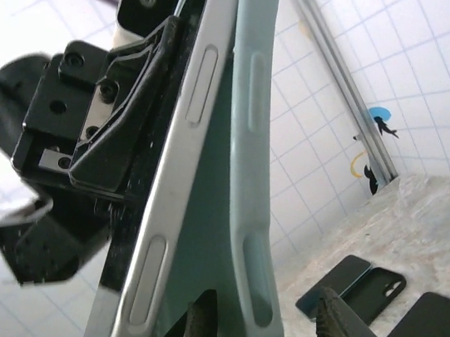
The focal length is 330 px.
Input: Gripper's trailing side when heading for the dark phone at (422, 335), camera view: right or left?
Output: Left
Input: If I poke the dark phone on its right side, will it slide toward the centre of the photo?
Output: Yes
